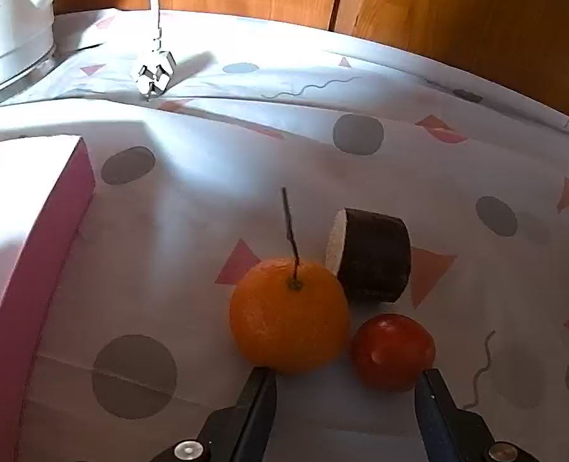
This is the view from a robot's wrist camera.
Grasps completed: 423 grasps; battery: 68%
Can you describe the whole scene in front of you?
An orange fruit with a thin stem, a small round red tomato and a dark cylinder with a pale end sit close together on a pale surface patterned with grey dots and reddish triangles. My two dark gripper fingers are in the foreground, and a box with a pink side is at the left edge. Brown wood runs along the back, and part of a white object shows in the top left corner.
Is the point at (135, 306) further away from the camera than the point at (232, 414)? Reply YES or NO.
YES
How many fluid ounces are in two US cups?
16 fluid ounces
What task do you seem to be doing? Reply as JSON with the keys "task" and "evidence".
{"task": "probably picking up one of the small items on the table", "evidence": "the gripper fingers are apart and close to a group of small items"}
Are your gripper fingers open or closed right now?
My gripper fingers are open, with a clear gap between them.
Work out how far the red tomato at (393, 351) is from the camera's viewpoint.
119 mm
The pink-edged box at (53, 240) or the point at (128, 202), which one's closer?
the pink-edged box at (53, 240)
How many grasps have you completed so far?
423 grasps
